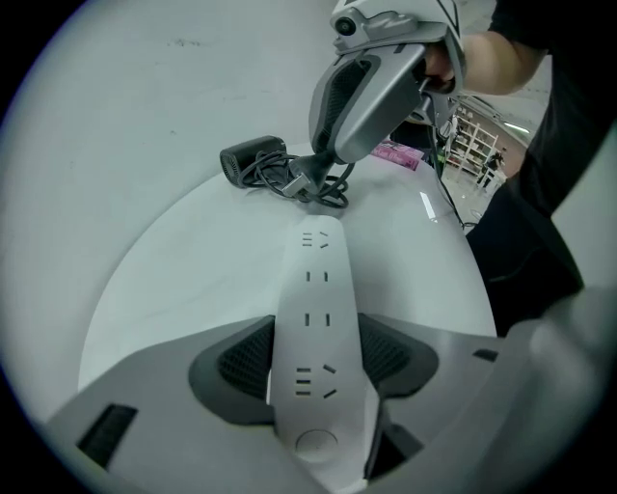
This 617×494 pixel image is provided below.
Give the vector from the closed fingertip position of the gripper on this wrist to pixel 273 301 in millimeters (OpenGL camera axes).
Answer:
(-40, 5, -12)

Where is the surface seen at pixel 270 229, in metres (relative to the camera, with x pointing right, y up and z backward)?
(-0.049, 0.022, -0.177)

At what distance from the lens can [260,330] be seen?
0.233 ft

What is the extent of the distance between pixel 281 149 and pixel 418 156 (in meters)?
0.368

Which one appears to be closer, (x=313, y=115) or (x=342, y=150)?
(x=342, y=150)

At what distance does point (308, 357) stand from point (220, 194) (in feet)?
0.925

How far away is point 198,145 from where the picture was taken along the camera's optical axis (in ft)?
0.753

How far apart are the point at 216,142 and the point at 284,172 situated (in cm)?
24.3

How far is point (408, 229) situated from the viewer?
0.176m

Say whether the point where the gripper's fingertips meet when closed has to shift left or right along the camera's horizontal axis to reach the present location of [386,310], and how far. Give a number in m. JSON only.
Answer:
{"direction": "right", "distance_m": 0.060}

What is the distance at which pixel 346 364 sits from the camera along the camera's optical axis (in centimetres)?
6.8

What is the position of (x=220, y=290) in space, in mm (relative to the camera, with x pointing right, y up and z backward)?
(-88, -44, -126)

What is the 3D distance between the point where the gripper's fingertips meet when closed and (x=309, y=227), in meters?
0.072

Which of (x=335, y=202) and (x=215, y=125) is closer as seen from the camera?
(x=335, y=202)

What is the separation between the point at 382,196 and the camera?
0.224 meters

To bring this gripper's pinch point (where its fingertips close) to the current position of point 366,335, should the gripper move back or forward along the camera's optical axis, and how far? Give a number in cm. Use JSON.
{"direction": "back", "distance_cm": 3.5}

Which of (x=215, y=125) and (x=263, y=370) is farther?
(x=215, y=125)

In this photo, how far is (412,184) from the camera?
0.846ft

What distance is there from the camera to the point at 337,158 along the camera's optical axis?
0.288ft

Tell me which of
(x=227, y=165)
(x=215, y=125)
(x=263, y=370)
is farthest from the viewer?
(x=215, y=125)

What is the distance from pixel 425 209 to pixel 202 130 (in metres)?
0.471

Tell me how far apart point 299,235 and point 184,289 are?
0.452 ft

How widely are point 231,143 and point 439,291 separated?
1.668 ft

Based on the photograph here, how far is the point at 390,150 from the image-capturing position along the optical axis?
1.068ft

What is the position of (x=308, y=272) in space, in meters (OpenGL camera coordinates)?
(-0.001, -0.019, -0.105)

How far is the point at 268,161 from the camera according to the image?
0.631 ft

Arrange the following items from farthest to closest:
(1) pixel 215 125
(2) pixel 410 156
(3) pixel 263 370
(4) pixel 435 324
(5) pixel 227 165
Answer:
1. (2) pixel 410 156
2. (1) pixel 215 125
3. (5) pixel 227 165
4. (4) pixel 435 324
5. (3) pixel 263 370
